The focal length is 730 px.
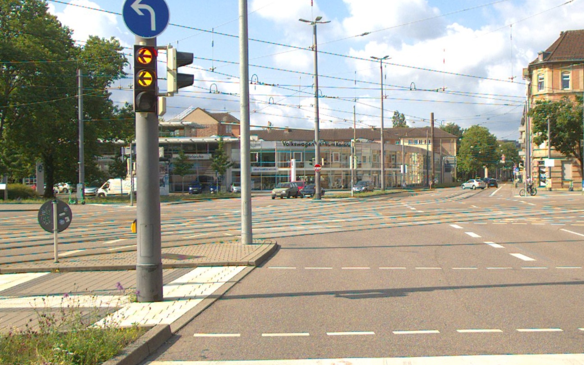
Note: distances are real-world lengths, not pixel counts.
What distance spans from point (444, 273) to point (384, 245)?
5.51 m

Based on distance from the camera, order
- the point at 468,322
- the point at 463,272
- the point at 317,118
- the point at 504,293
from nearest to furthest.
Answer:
1. the point at 468,322
2. the point at 504,293
3. the point at 463,272
4. the point at 317,118

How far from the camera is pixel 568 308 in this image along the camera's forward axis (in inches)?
353

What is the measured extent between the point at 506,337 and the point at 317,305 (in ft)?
9.31

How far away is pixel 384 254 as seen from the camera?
630 inches

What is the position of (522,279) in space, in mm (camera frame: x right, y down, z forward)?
(3786, 1527, 11753)

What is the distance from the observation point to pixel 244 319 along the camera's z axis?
8.34 metres

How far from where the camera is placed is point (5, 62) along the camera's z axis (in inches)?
2596

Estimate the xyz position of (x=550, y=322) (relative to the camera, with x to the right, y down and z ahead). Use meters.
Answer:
(2.91, 1.51, 8.03)

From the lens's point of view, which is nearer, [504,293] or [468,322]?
[468,322]

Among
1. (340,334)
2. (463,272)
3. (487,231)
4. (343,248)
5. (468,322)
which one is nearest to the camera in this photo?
(340,334)

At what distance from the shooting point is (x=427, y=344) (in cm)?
703

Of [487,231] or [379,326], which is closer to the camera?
[379,326]

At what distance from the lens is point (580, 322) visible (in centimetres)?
815

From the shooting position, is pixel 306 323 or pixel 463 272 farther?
pixel 463 272

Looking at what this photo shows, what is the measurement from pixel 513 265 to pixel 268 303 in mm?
6491

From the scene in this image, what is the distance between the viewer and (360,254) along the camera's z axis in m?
16.0

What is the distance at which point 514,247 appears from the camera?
1782cm

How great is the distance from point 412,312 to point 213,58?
19.8 m

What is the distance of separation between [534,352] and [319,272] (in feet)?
20.6

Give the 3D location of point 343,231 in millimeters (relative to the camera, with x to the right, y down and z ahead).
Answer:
(1580, 1438, 22258)

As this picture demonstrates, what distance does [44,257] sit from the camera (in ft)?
52.2

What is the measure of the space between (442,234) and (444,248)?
3.86 metres
